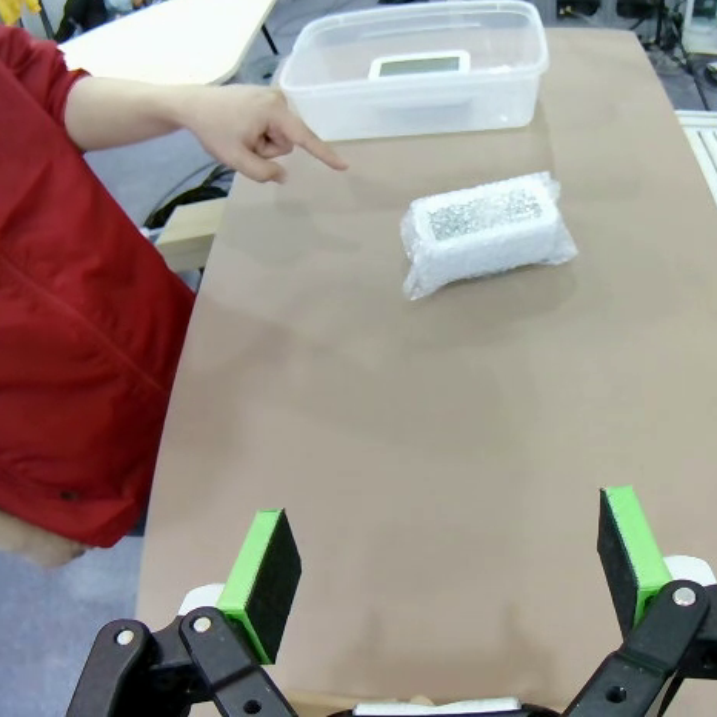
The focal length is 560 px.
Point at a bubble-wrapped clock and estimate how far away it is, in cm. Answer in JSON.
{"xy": [485, 233], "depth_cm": 51.8}
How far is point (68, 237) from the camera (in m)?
0.484
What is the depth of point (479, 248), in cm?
51.8
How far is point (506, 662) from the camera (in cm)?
38.1
